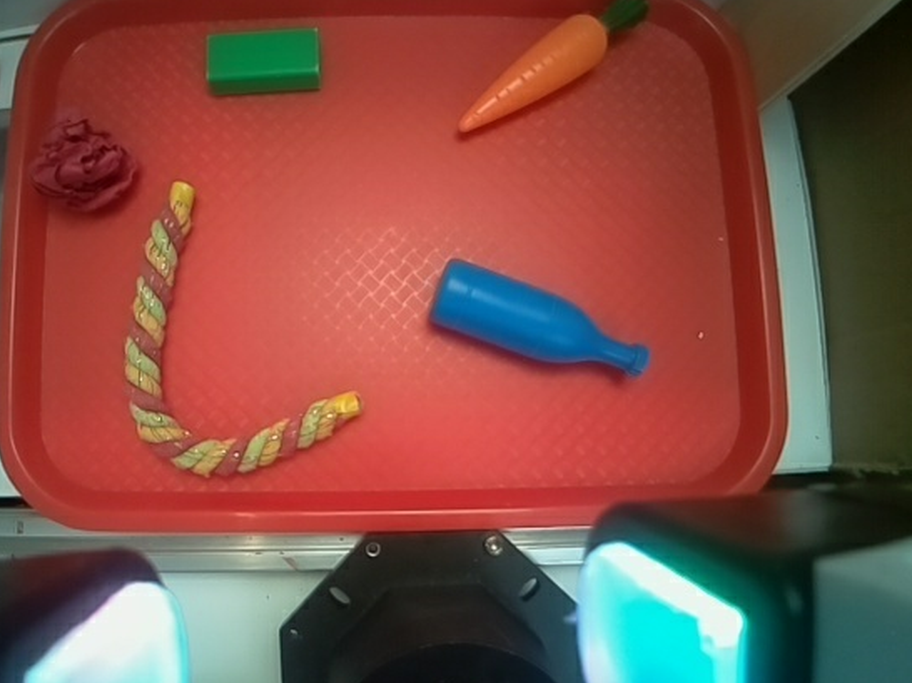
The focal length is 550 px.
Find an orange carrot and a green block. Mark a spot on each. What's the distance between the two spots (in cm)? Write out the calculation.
Orange carrot: pixel (543, 75), depth ~ 26.8 cm
Green block: pixel (266, 62), depth ~ 27.3 cm
Difference across the image ~ 14.0 cm
Depth difference = 27.3 - 26.8 = 0.5 cm
Straight-line distance = sqrt(difference across the image**2 + depth difference**2) = sqrt(14.0**2 + 0.5**2) = 14.0 cm
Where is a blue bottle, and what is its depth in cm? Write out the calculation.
Pixel: (533, 319)
Edges: (438, 289), (649, 364)
Size in the image = sqrt((649 - 438)**2 + (364 - 289)**2) = 224 px
Physical size ~ 10.8 cm
Distance from the camera = focal length * physical size / size in the image = 550 * 10.8 / 224 = 26.5 cm
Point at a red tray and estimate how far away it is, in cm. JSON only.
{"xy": [381, 483], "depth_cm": 27.3}
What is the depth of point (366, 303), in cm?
27.7
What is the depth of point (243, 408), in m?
0.274
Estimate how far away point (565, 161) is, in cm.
28.3
